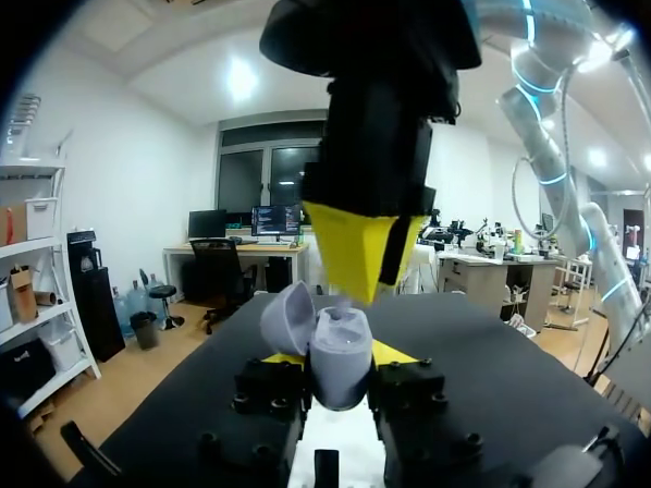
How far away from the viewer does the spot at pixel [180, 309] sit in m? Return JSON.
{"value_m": 2.21}
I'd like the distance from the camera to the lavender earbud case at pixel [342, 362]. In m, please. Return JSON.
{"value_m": 0.08}
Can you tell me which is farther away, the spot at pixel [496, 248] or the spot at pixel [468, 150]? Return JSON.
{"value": "spot at pixel [468, 150]"}
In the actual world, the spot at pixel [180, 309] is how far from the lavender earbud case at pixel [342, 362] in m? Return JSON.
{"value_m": 2.83}
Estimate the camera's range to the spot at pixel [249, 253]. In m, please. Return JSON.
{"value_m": 2.05}
